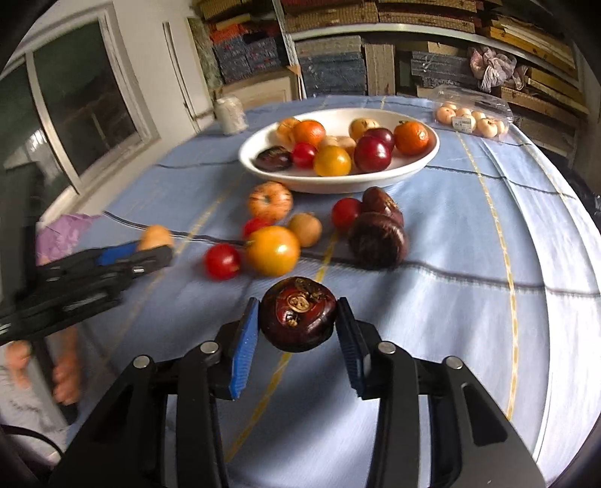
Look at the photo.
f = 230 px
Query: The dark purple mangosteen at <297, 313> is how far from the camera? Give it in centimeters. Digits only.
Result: 10.8
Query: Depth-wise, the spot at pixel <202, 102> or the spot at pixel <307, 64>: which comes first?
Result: spot at pixel <307, 64>
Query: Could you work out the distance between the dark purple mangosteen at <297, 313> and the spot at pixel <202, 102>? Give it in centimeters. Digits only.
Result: 175.2
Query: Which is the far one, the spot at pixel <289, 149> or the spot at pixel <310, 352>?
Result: spot at pixel <289, 149>
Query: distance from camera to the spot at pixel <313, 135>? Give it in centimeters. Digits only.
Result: 27.1
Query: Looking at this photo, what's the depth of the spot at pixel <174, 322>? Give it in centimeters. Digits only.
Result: 16.3
